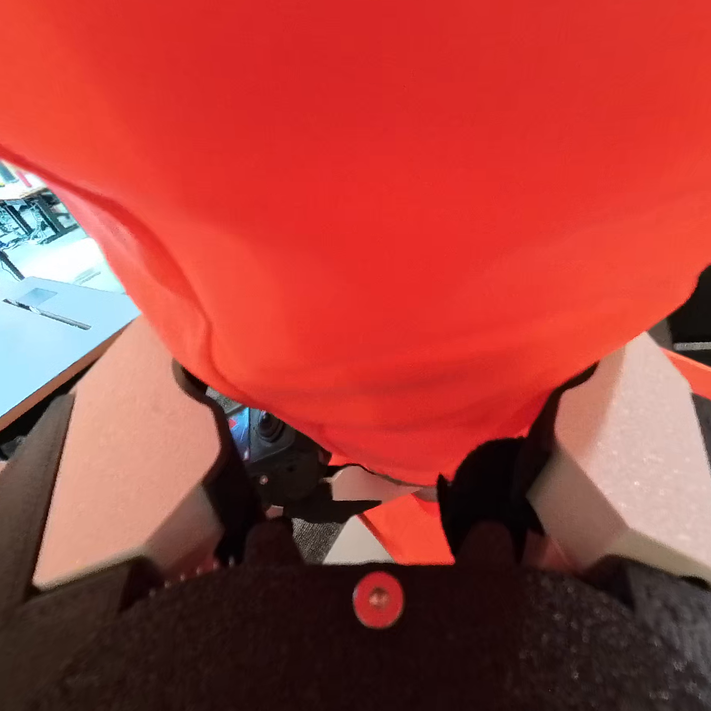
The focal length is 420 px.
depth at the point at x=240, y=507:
82mm
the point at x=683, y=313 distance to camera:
762mm
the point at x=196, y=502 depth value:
70mm
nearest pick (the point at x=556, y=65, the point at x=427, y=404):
The point at x=556, y=65
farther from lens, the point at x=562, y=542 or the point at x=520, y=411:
The point at x=520, y=411
